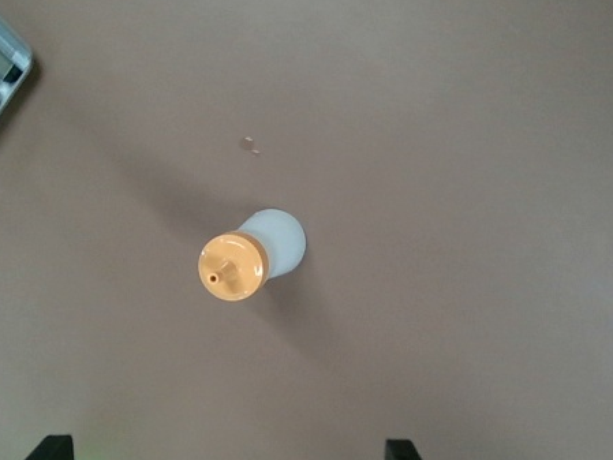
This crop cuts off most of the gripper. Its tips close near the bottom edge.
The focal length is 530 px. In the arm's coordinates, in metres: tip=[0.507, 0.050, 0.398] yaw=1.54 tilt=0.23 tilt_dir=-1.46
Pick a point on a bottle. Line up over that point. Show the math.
Bottle: pixel (239, 261)
Where the gripper would land: (340, 258)
Offset right in the image ≈ -0.064 m
Offset up in the image ≈ 0.021 m
Image right, in the arm's axes = (cos(yaw), sin(yaw)) = (cos(1.54), sin(1.54)) = (0.031, 1.000)
Image up, in the arm's axes = (-sin(yaw), cos(yaw)) = (-1.000, 0.031)
Move = offset right * image right + offset up * image up = -0.064 * (0.031, 1.000) + 0.021 * (-1.000, 0.031) = (-0.023, -0.063) m
Goal = tip + move = (0.507, 0.050) + (-0.023, -0.063) = (0.484, -0.013) m
Distance to move = sqrt((-0.023)^2 + (-0.063)^2) = 0.067 m
Already lined up (within 0.02 m)? 0.067 >= 0.02, so no
